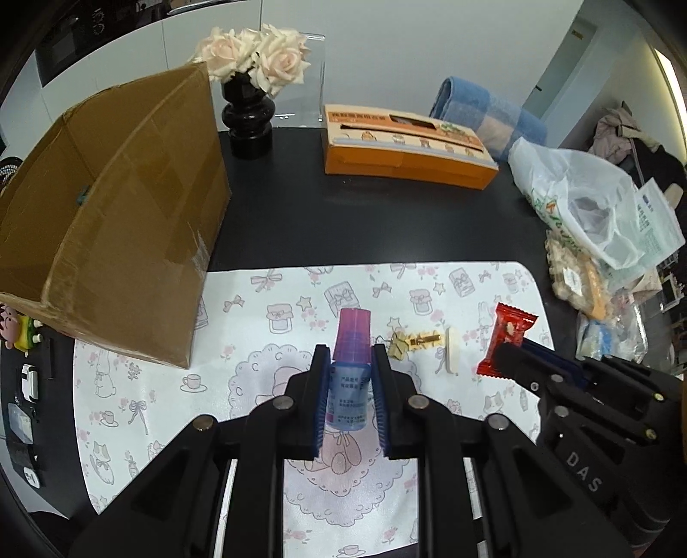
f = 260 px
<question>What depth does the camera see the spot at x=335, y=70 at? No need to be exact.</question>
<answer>85 centimeters, roughly.</answer>
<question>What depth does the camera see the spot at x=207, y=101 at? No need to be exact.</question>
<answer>20 centimeters, roughly.</answer>
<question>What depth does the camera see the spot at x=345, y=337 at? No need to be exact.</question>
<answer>13 centimeters, roughly.</answer>
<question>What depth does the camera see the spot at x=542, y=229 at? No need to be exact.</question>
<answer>47 centimeters, roughly.</answer>
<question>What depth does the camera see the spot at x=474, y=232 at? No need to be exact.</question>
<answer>42 centimeters, roughly.</answer>
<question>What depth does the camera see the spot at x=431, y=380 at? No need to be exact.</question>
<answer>31 centimeters, roughly.</answer>
